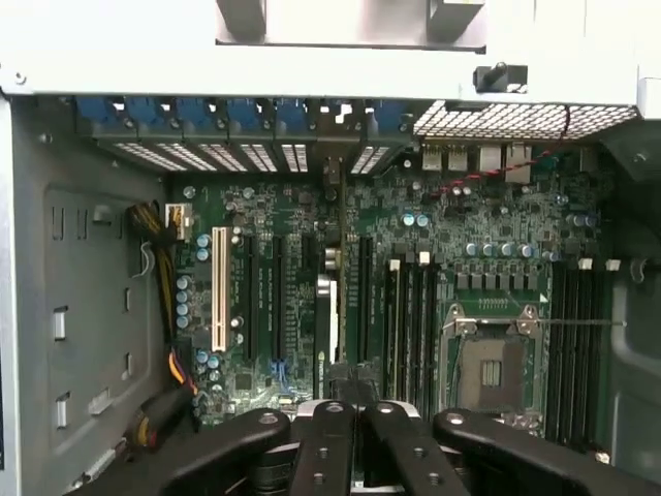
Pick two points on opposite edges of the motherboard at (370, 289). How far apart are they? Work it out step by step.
Actual size ≈ 27.3 cm
Opposite edges: (177, 285), (553, 294)
Size in pixels = √((553 − 177)² + (294 − 285)²) = 376 px
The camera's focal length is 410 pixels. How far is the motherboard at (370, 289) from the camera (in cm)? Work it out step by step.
Depth = focal length × actual size ÷ size in pixels = 410 × 27.3 ÷ 376 = 29.8 cm
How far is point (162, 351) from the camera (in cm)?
28.3
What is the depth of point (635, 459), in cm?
28.1
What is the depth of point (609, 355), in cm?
30.2
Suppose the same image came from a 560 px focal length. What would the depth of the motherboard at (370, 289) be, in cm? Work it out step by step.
Depth = focal length × actual size ÷ size in pixels = 560 × 27.3 ÷ 376 = 40.7 cm
